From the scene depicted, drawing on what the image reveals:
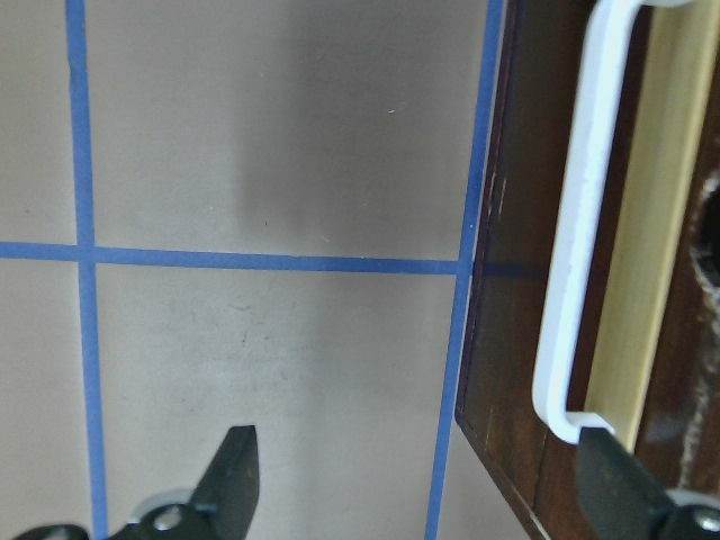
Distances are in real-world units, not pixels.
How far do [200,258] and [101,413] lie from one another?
122 mm

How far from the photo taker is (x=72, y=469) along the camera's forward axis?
342 mm

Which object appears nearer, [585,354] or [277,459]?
[585,354]

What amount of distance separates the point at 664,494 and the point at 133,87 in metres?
0.31

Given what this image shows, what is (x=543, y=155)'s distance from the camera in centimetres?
27.1

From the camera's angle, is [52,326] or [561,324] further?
[52,326]

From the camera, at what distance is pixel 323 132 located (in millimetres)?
319

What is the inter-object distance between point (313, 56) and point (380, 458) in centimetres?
27.5

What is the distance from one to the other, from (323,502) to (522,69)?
318mm

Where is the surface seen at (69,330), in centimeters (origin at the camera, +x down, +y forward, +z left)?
(3.6, 32.2, 18.1)

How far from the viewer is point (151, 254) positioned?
12.55 inches

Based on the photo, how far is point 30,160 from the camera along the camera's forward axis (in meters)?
0.30

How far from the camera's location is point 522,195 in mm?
292

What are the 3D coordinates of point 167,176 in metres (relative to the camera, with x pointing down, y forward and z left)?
(-0.057, 0.310, 0.117)

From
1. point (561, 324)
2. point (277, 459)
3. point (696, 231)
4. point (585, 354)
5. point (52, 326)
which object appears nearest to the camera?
point (696, 231)

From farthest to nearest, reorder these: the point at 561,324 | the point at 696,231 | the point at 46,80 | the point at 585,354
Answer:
the point at 46,80
the point at 585,354
the point at 561,324
the point at 696,231

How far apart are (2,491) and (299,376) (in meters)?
0.20

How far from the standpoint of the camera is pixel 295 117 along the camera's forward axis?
0.31m

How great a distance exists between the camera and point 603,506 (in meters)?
0.13

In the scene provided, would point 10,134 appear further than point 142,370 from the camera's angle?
No

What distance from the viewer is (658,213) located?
18.3 centimetres

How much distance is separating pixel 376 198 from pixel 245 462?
22.5 cm

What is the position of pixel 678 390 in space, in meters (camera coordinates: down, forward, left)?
(0.041, 0.178, -0.108)
